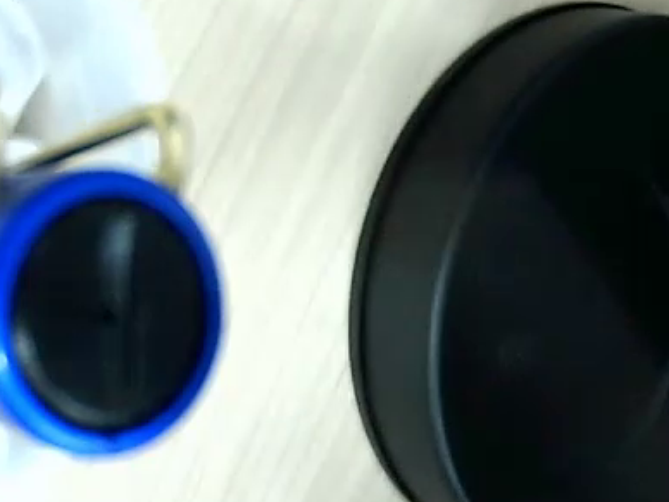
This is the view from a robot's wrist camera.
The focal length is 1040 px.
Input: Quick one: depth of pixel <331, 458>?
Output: Its depth is about 23.7 centimetres.
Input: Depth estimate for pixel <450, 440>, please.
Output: Estimated at 23.4 centimetres.
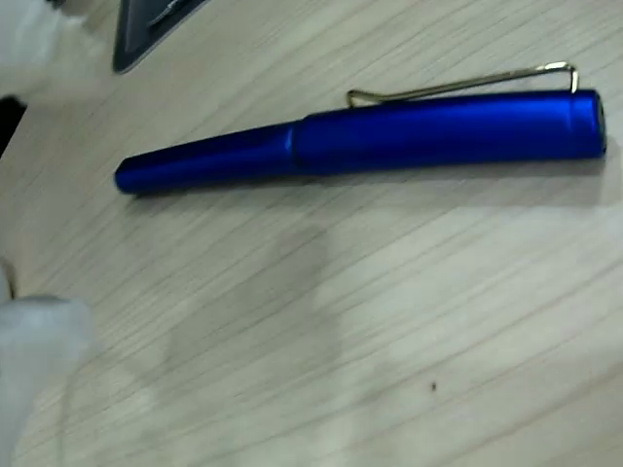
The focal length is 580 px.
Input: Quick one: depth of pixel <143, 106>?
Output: Its depth is about 18.8 centimetres.
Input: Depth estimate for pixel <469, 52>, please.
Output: Estimated at 11.5 centimetres.
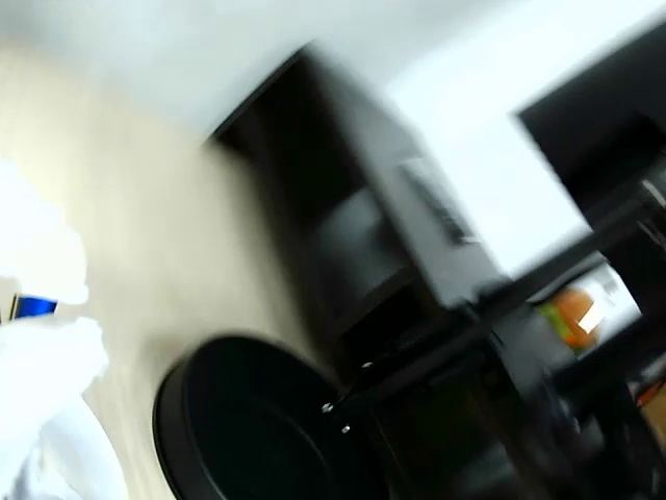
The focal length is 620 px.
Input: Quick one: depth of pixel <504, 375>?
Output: Its depth is about 31.5 centimetres.
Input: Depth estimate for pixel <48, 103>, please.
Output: Estimated at 36.8 centimetres.
